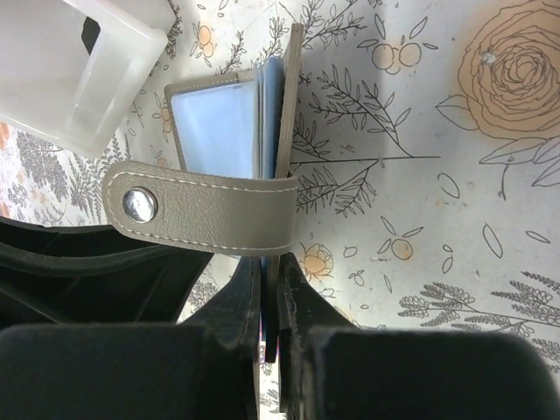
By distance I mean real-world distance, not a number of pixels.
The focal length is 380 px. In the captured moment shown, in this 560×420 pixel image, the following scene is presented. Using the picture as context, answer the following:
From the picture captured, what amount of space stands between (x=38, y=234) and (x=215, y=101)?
0.403 feet

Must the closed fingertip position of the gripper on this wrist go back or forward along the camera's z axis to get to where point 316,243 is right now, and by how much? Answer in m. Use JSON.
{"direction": "forward", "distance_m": 0.040}

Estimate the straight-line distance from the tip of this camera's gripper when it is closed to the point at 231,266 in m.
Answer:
0.096

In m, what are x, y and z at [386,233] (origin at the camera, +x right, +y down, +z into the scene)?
(0.045, 0.010, 0.162)

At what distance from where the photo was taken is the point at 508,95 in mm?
121

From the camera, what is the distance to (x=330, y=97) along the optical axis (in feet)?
0.536

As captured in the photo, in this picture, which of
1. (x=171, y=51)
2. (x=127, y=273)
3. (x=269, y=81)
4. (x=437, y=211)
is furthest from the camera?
(x=171, y=51)

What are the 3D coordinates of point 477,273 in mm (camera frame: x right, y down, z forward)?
(74, 24, 142)

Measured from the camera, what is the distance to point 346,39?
152 mm

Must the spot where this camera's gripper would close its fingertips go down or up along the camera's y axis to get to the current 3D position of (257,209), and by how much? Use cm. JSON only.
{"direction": "up", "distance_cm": 2.0}

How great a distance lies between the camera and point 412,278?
0.524ft

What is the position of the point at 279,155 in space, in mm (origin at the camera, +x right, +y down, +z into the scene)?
(0, -16, 109)

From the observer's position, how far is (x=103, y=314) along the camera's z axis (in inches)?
7.30

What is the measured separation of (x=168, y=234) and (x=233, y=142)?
104 millimetres

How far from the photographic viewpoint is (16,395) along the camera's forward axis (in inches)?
1.18

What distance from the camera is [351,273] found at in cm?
17.9

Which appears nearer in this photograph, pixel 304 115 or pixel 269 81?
pixel 269 81

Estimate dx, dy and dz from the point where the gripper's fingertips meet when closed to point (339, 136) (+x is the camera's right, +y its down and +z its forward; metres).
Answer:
(0.029, -0.052, 0.016)

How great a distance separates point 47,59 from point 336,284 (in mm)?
244

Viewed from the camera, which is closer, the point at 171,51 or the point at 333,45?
the point at 333,45

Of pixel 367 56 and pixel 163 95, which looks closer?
pixel 367 56

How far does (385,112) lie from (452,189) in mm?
39

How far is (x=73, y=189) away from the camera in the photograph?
0.379 metres

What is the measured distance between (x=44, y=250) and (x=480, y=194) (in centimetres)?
21.4

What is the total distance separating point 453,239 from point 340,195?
0.051 m

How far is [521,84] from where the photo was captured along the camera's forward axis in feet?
0.388

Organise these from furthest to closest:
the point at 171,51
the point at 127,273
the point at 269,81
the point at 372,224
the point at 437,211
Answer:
the point at 171,51 > the point at 127,273 > the point at 372,224 > the point at 437,211 > the point at 269,81
